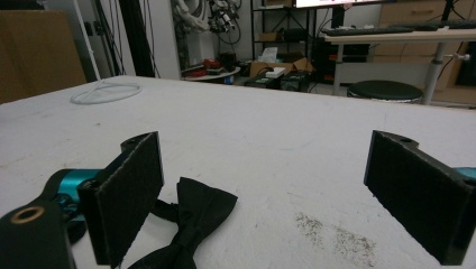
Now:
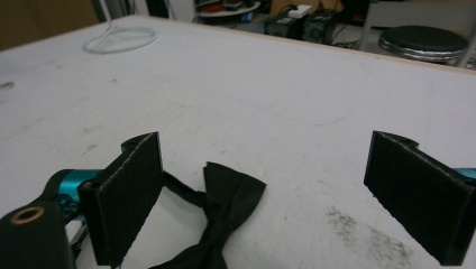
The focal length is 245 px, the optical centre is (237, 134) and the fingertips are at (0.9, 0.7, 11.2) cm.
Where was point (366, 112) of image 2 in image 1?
[330, 137]
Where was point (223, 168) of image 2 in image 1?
[195, 183]
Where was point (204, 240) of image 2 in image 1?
[173, 242]
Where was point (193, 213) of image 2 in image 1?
[167, 227]
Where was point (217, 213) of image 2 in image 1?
[188, 219]
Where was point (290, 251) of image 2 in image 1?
[260, 254]
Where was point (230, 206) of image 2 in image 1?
[201, 213]
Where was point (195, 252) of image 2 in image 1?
[165, 253]
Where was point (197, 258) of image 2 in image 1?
[166, 258]
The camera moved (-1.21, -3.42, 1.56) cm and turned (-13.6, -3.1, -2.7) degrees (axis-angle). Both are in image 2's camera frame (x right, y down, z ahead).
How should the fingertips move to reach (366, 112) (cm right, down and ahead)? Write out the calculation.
Match in image 1: (330, 137)
Lens distortion: small
With the camera's turn undone = (330, 137) rotated by (13.6, 3.1, 2.7) degrees = (349, 82)
Disparity in y = 82 - 112 = -30 px
Pixels from centre = 82 - 134 = -52 px
Depth = (focal length · move down - pixels from centre · move ahead) / disparity = (245 · (-3.42) - (-52) · 1.56) / (-30) = (-837.9 - (-81.12)) / (-30) = -756.78 / (-30) = 25.2 cm
Right of the camera = (x - centre x) · depth / focal length = (366 - 237) · 25.2 / 245 = 13.3 cm
Down from the camera = (y - centre y) · depth / focal length = (112 - 134) · 25.2 / 245 = -2.3 cm
Offset = (right, down, depth) - fingertips = (13.3, -2.3, 25.2) - (0.9, 0.7, 11.2) = (12.4, -3.0, 14.0) cm
If I closed now, would that point be between the fingertips? no
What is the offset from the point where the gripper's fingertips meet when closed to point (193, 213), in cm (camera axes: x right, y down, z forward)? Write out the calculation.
Match in image 1: (167, 227)
Lens distortion: small
With the camera's turn undone = (167, 227) rotated by (13.6, 3.1, 2.7) degrees = (182, 161)
Disparity in y = 161 - 213 = -52 px
Pixels from centre = 161 - 134 = 27 px
Depth = (focal length · move down - pixels from centre · move ahead) / disparity = (245 · (-3.42) - 27 · 1.56) / (-52) = (-837.9 - 42.12) / (-52) = -880.02 / (-52) = 16.9 cm
Right of the camera = (x - centre x) · depth / focal length = (193 - 237) · 16.9 / 245 = -3.0 cm
Down from the camera = (y - centre y) · depth / focal length = (213 - 134) · 16.9 / 245 = 5.4 cm
Offset = (right, down, depth) - fingertips = (-3.0, 5.4, 16.9) - (0.9, 0.7, 11.2) = (-3.9, 4.7, 5.7) cm
If I closed now, would that point be between the fingertips? no
